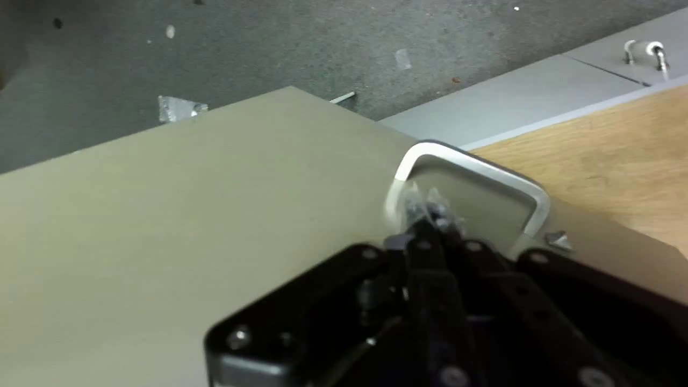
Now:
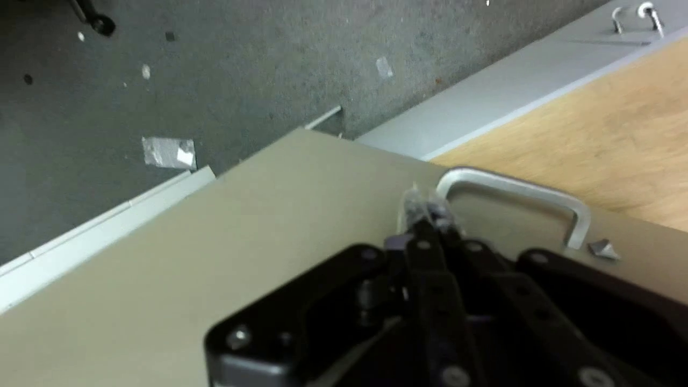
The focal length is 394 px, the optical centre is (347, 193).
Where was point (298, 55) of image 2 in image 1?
[320, 35]
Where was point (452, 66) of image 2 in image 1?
[471, 67]
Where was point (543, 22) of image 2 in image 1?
[569, 36]
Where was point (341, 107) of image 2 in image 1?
[354, 93]
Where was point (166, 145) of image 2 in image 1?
[181, 106]
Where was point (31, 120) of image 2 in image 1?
[56, 64]
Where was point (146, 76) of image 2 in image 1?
[170, 36]
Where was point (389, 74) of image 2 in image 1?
[407, 66]
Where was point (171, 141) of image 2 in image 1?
[187, 102]
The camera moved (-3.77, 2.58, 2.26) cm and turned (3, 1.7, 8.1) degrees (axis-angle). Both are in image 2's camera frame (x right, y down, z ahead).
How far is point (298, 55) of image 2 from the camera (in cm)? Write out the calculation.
Match in image 1: (320, 35)
Lens distortion: small
Corrected for the turn = (320, 35) rotated by (-3, -1.7, -8.1) degrees = (289, 64)
Shift in x = 289 - 298 = -9 px, too small to triangulate
Estimated depth ≈ 147.5 cm
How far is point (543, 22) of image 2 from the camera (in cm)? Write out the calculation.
Match in image 1: (569, 36)
Lens distortion: small
Corrected for the turn = (569, 36) rotated by (-3, -1.7, -8.1) degrees = (528, 34)
Shift in x = 528 - 543 = -15 px
Pixels from centre = 528 - 347 = 181 px
Depth = (focal length · move right - pixels from centre · move ahead) / shift = (394 · (-3.77) - 181 · 2.26) / (-15) = (-1485.38 - 409.06) / (-15) = -1894.44 / (-15) = 126.3 cm
